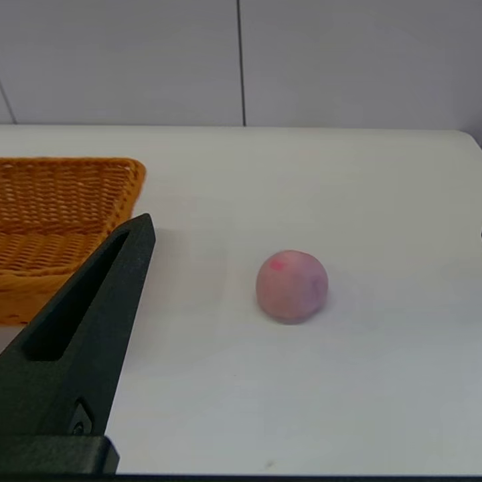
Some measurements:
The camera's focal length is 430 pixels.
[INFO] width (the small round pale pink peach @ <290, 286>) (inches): 2.3
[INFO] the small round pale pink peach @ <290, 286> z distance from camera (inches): 12.9
